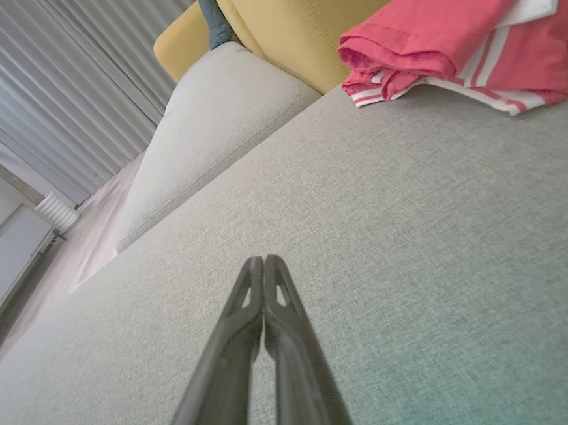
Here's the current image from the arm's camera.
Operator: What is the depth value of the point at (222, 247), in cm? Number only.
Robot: 27.8
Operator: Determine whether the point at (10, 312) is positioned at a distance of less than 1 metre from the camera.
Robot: no
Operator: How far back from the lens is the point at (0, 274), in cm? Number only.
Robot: 215.2
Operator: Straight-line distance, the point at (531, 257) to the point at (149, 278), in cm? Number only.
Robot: 31.3
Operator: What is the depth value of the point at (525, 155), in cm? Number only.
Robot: 18.0
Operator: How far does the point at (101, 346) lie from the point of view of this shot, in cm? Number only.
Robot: 28.8
